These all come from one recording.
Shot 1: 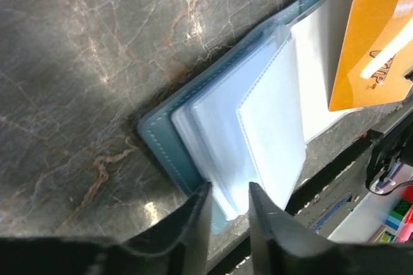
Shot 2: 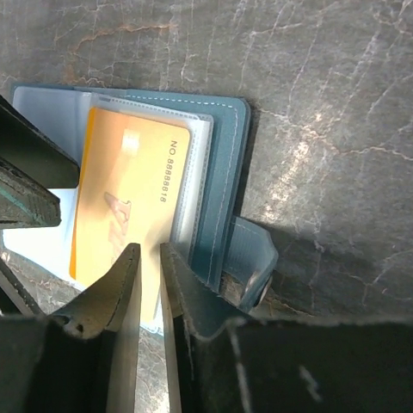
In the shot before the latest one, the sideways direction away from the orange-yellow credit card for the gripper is left.
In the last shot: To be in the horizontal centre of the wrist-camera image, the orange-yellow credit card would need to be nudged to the right.
